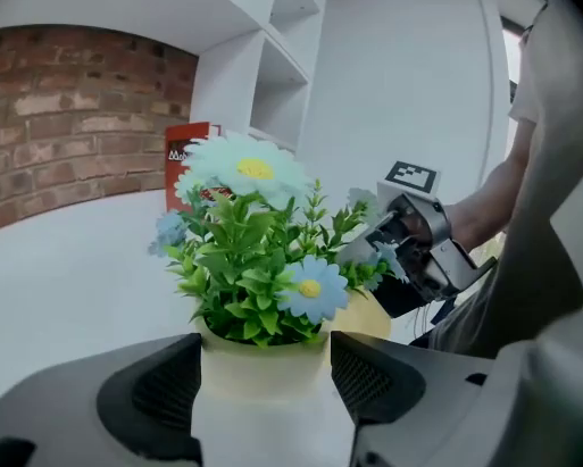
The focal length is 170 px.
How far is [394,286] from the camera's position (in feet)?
0.609

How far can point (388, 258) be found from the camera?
15.1 cm

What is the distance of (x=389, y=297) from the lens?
7.27 inches

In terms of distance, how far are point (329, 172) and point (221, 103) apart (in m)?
0.388

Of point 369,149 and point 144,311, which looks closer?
point 144,311

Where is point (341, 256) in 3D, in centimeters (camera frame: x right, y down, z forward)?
(4.8, 2.1, 16.3)

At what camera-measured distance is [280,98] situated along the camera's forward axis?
0.554 metres

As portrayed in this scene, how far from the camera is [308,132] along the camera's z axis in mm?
571

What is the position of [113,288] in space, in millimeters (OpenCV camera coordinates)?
(-259, 75, 165)

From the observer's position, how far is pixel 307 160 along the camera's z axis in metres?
0.598

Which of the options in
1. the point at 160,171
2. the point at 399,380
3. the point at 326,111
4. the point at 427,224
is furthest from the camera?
the point at 326,111

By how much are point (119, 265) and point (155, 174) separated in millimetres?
364

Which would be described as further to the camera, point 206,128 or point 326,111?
point 326,111

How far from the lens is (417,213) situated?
14.9cm

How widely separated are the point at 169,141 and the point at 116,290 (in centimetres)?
37.0

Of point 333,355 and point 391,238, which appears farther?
point 391,238

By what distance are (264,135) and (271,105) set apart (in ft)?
0.963

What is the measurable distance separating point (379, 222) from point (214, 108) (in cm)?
46.2

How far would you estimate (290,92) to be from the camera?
0.533 m

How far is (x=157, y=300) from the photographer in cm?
18.0

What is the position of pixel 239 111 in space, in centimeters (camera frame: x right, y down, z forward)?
(-11.0, -28.0, 34.0)

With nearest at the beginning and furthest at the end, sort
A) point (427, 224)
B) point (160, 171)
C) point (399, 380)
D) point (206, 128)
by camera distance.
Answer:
point (399, 380) → point (427, 224) → point (206, 128) → point (160, 171)

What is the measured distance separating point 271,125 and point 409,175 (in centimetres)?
57.8
